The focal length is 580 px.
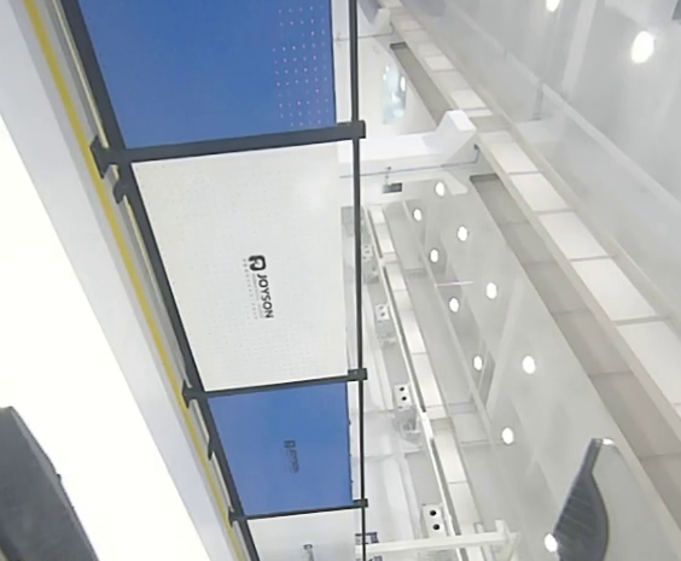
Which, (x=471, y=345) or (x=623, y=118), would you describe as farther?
(x=471, y=345)

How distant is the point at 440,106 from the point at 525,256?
2.246 metres

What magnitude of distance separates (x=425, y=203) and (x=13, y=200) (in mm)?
7475

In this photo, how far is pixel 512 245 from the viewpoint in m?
6.257

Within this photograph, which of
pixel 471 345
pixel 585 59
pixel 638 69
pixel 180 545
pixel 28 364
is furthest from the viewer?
pixel 471 345

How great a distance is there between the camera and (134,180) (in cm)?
221.2

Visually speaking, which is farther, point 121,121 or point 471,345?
point 471,345

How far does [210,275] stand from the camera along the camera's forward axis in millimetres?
2415

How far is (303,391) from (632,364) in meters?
3.081

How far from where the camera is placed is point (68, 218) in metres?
1.801

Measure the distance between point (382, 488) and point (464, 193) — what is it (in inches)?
147.39

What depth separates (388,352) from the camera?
6.692 m

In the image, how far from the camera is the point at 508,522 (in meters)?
5.328

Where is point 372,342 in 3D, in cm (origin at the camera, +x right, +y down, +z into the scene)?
(40.2, 78.7, 679.3)

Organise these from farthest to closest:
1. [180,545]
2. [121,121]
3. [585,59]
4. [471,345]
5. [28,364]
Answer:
[471,345] → [585,59] → [121,121] → [180,545] → [28,364]

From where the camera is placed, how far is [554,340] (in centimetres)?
540.7

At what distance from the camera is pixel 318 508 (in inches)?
126.91

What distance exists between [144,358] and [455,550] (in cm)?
416.4

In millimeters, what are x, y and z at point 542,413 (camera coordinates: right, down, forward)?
(2074, 1364, 5504)

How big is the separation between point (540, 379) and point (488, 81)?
147.87 inches

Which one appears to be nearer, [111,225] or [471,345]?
[111,225]

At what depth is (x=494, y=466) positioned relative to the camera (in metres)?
5.865

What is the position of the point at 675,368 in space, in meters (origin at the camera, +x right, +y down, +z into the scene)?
(2.605, 0.702, 4.319)
